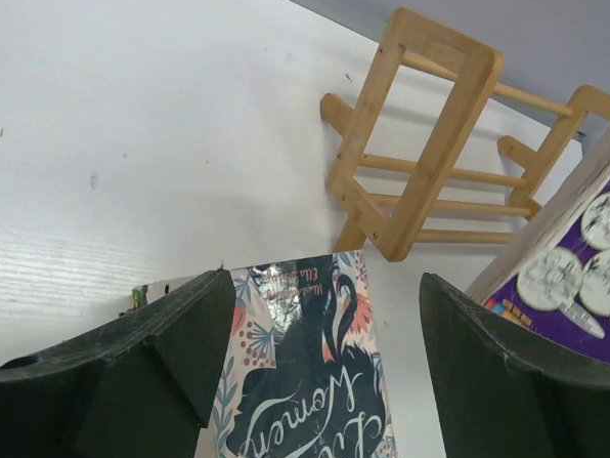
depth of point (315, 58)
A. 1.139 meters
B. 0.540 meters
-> B
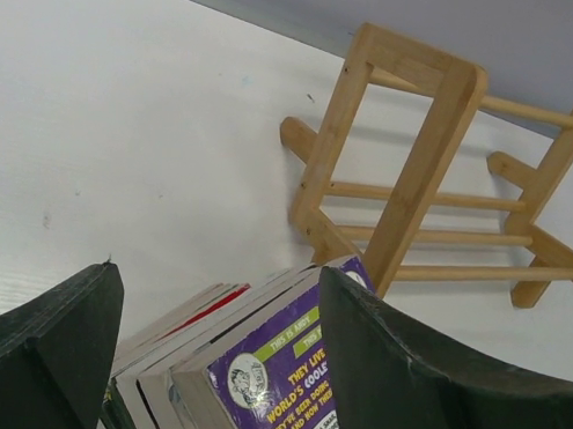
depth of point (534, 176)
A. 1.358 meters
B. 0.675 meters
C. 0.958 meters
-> B
